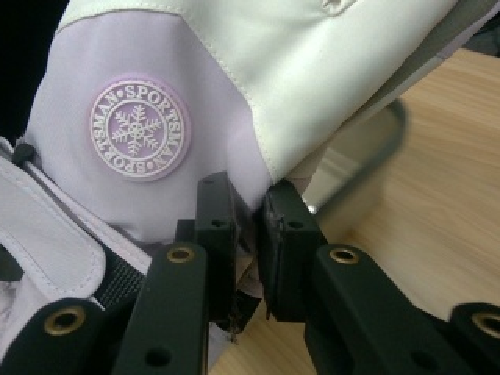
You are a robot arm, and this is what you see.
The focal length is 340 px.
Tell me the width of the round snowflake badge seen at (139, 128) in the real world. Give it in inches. 1.1 in
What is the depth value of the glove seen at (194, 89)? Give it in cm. 9.4 cm
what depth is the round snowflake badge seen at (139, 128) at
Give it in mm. 95 mm
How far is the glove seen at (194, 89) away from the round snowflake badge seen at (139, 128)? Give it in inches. 0.7 in
